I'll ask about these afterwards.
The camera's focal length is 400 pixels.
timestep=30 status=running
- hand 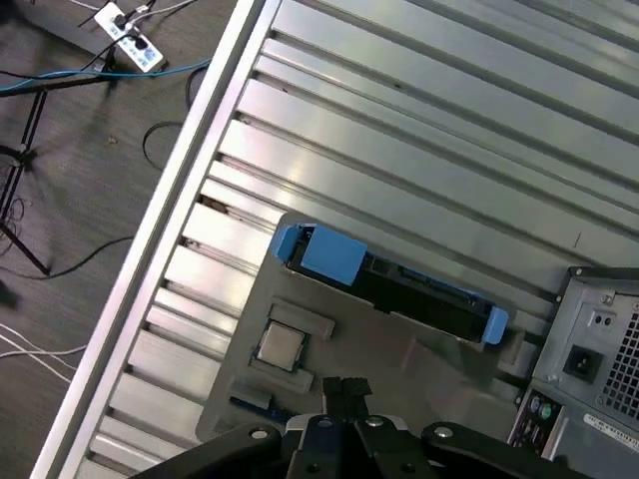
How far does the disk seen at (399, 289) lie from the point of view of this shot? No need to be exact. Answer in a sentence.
Seen from the camera, the disk seen at (399, 289) lies at a depth of 19 centimetres.
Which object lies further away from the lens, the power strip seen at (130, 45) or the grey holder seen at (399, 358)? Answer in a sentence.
Seen from the camera, of the power strip seen at (130, 45) and the grey holder seen at (399, 358) the further one is the power strip.
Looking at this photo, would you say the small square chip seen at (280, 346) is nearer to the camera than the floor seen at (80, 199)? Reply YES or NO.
YES
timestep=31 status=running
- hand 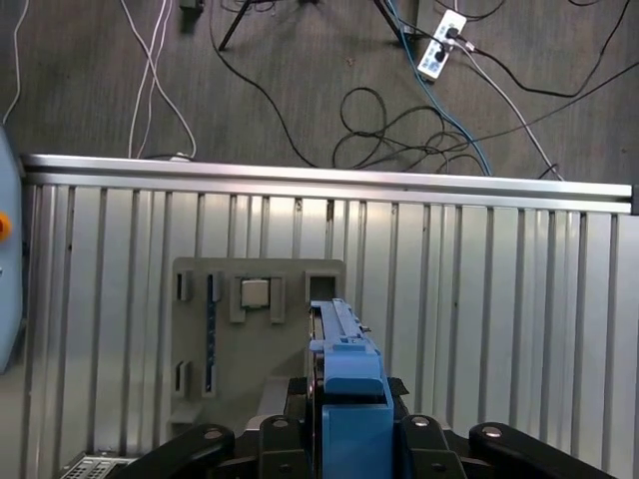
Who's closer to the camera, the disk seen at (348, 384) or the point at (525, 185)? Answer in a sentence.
Between the disk seen at (348, 384) and the point at (525, 185), the lens is nearest to the disk seen at (348, 384).
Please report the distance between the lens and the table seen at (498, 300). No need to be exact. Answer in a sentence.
Looking through the camera, the table seen at (498, 300) is about 49 centimetres away.
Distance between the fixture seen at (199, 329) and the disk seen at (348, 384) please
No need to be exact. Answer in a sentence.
The 3D distance between the fixture seen at (199, 329) and the disk seen at (348, 384) comes to 39 centimetres.
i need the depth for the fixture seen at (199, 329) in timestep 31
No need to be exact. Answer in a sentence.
The z-distance from the camera to the fixture seen at (199, 329) in timestep 31 is 47 centimetres.
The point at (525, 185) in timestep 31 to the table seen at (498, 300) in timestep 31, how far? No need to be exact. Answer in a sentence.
distance from the point at (525, 185) in timestep 31 to the table seen at (498, 300) in timestep 31 is roughly 15 centimetres
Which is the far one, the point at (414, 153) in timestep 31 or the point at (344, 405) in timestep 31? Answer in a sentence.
Of the two, the point at (414, 153) in timestep 31 and the point at (344, 405) in timestep 31, the farther is the point at (414, 153) in timestep 31.
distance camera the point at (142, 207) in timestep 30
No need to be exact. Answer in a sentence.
The point at (142, 207) in timestep 30 has a depth from the camera of 119 centimetres.
